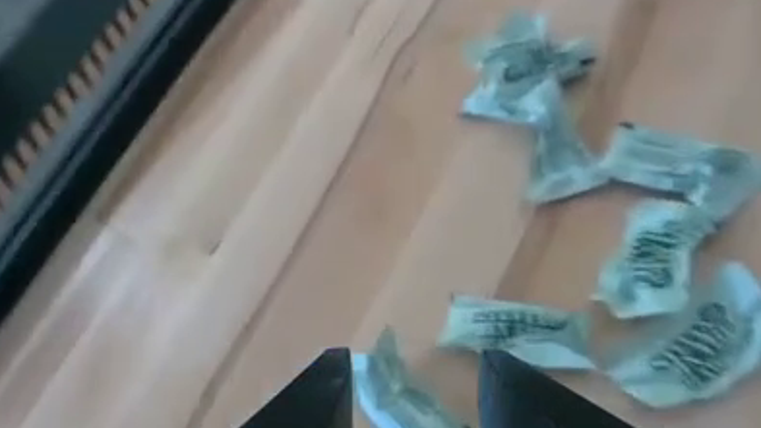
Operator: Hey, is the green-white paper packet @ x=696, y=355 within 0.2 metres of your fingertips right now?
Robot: yep
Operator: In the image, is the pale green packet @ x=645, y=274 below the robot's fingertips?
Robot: nope
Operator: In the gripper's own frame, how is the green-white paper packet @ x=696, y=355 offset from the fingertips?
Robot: right 9.9 centimetres, then down 4.1 centimetres, then forward 8.5 centimetres
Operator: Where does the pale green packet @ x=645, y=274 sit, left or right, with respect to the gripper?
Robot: right
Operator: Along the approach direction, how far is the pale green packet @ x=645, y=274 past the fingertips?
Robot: 10.6 centimetres
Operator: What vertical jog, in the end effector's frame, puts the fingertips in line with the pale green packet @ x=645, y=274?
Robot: down 2.1 centimetres
